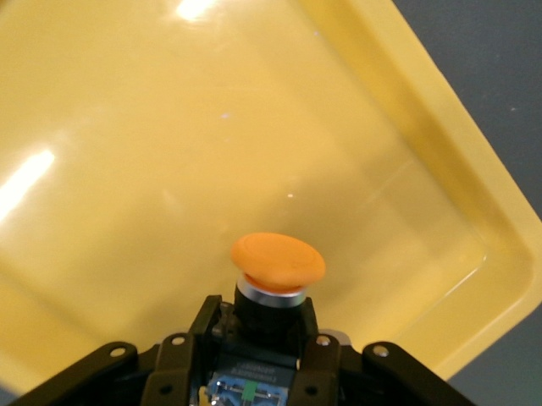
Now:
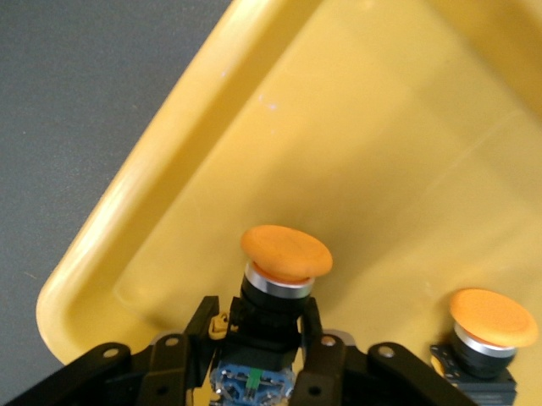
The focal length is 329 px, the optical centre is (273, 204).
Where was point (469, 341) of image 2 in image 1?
hidden
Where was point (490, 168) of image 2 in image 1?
[289, 89]
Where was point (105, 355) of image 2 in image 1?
on the gripper
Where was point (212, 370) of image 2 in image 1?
moved
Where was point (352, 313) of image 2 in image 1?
[157, 230]
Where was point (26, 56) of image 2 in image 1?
out of view
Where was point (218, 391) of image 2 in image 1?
moved
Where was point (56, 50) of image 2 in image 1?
out of view
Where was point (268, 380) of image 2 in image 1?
moved
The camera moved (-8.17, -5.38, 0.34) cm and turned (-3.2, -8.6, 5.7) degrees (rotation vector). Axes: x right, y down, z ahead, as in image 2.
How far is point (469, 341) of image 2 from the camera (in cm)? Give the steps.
Match in image 1: hidden, so can't triangulate
Depth ≈ 16.3 cm
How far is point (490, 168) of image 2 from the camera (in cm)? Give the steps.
Match in image 1: (289, 89)
Lens distortion: small
Without the rotation = (289, 89) rotated by (3.2, 8.6, -5.7) degrees = (327, 62)
Parallax in x = 327 - 490 = -163 px
Pixels from centre = 327 - 273 = 54 px
Depth = (focal length * move right - pixels from centre * move ahead) / parallax = (329 * (-8.17) - 54 * 0.34) / (-163) = (-2687.93 - 18.36) / (-163) = -2706.29 / (-163) = 16.6 cm
